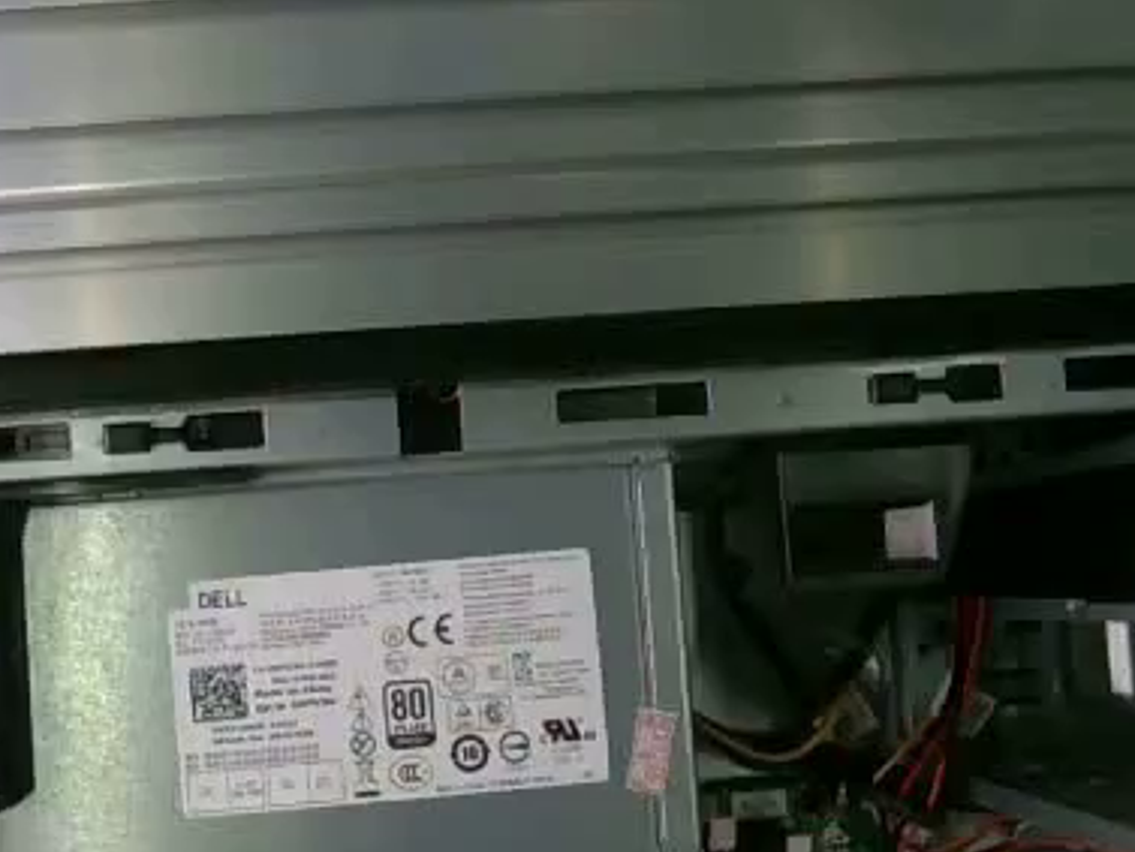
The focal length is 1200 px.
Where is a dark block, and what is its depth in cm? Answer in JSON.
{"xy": [1094, 540], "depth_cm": 27.3}
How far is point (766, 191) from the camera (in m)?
0.38
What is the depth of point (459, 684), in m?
0.21
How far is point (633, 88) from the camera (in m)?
0.38
